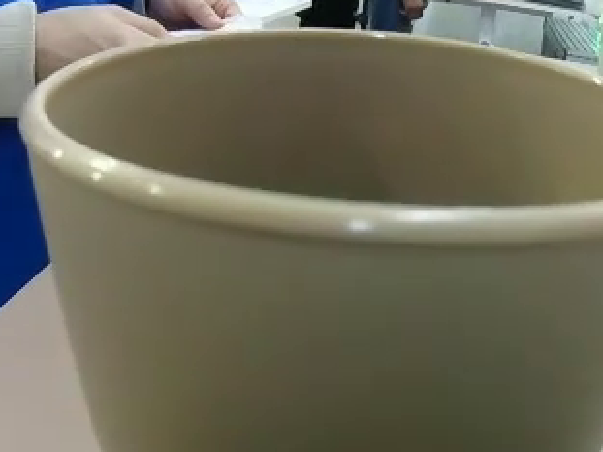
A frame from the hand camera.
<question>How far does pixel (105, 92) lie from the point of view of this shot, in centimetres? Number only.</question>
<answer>9.5</answer>
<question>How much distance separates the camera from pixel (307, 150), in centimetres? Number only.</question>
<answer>11.8</answer>
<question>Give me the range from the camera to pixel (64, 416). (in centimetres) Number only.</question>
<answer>25.9</answer>
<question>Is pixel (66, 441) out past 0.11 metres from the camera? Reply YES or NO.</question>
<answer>YES</answer>
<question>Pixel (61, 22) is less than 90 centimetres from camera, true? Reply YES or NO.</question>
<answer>YES</answer>
